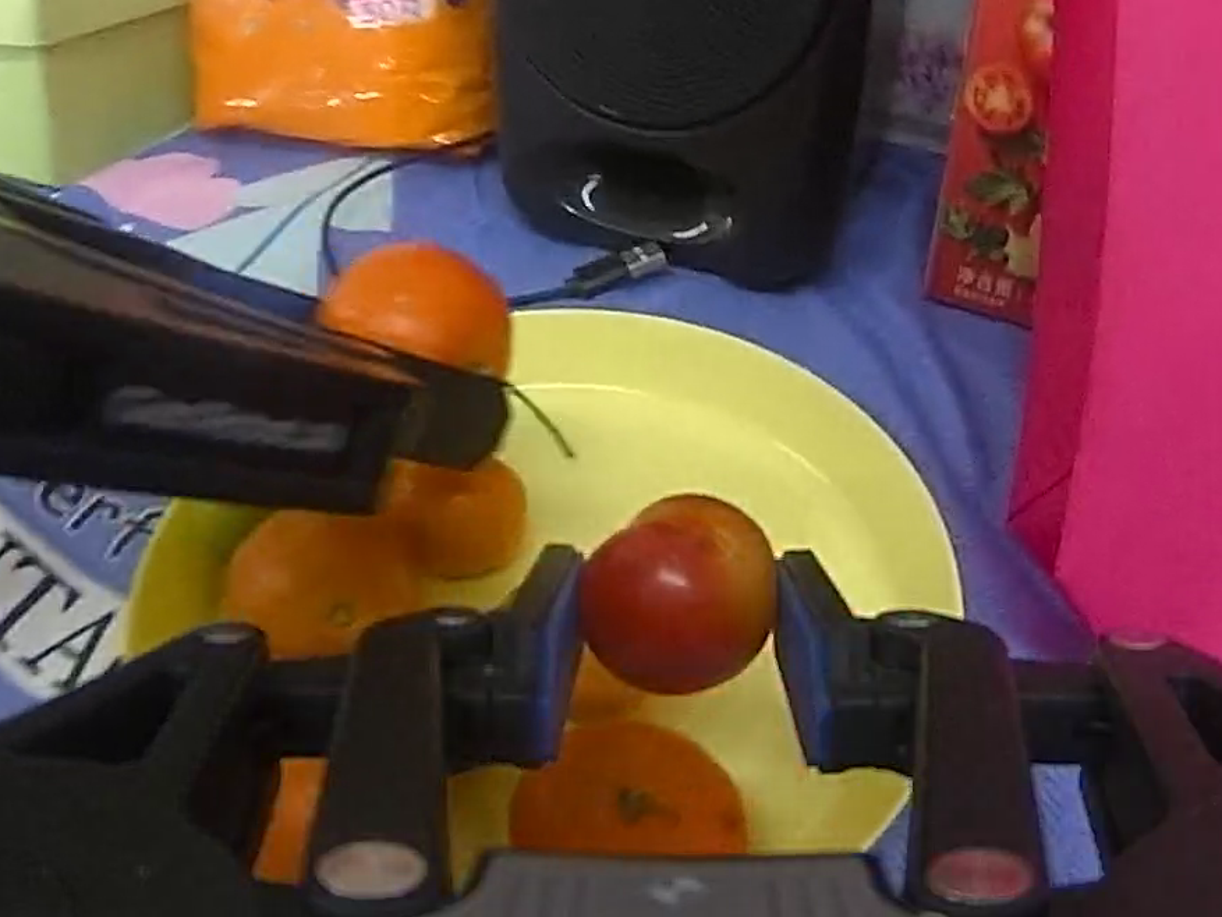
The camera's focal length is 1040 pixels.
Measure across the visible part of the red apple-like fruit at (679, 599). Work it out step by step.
Physical span ~ 2.7 cm
Edges: (679, 495), (679, 696)
Span in the image = 696 - 495 = 201 px
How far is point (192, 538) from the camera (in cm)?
22.4
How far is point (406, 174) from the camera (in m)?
0.40
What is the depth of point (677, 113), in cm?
31.1
